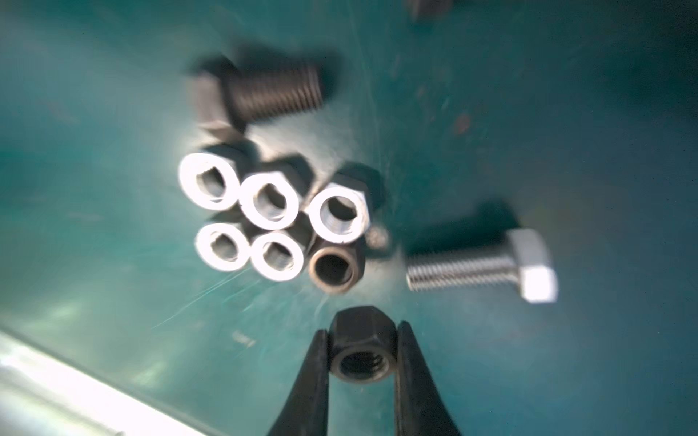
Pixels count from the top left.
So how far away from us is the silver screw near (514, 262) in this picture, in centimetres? About 8.8 cm
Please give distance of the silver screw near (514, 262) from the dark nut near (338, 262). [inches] About 2.7 in
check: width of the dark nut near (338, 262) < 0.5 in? No
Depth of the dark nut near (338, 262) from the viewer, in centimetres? About 11.0 cm
